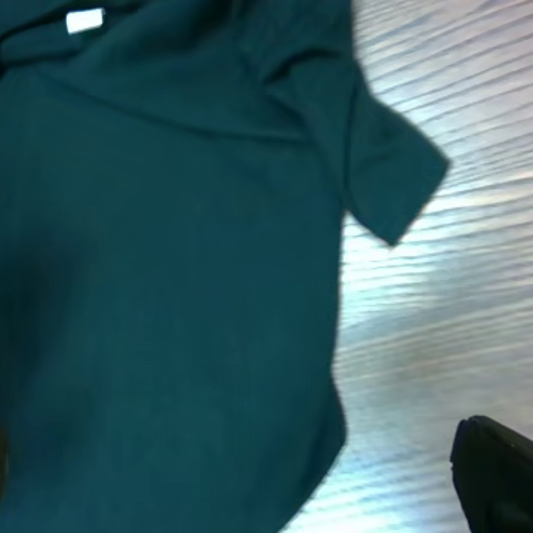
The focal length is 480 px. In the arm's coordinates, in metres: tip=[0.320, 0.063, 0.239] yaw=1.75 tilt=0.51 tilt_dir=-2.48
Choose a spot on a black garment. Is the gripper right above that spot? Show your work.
Black garment: pixel (125, 168)
Spot straight below the gripper: (319, 322)
Error right in the image: about -0.151 m
Error up in the image: about 0.116 m
Image right, in the arm's axes = (cos(yaw), sin(yaw)) = (cos(1.75), sin(1.75)) = (-0.178, 0.984)
Image up, in the arm's axes = (-sin(yaw), cos(yaw)) = (-0.984, -0.178)
Move = error right * image right + error up * image up = -0.151 * (-0.178, 0.984) + 0.116 * (-0.984, -0.178) = (-0.087, -0.169) m
New position = tip + move = (0.320, 0.063) + (-0.087, -0.169) = (0.233, -0.106) m
Length of the move = sqrt((-0.087)^2 + (-0.169)^2) = 0.190 m
Lined up (within 0.02 m)? 0.190 >= 0.02, so no
